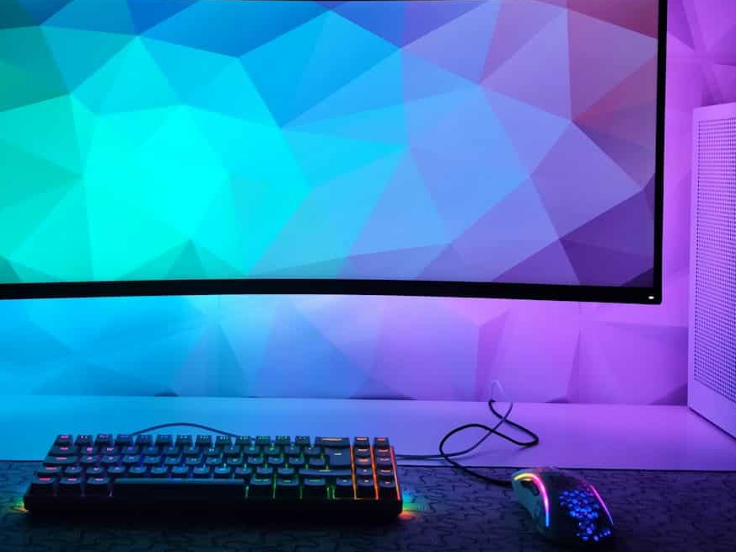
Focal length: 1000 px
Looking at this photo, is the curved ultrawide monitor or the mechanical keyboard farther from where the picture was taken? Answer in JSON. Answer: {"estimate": "curved ultrawide monitor"}
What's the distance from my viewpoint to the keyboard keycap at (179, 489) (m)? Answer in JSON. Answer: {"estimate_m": 0.863}
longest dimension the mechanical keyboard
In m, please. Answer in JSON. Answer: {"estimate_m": 0.320}
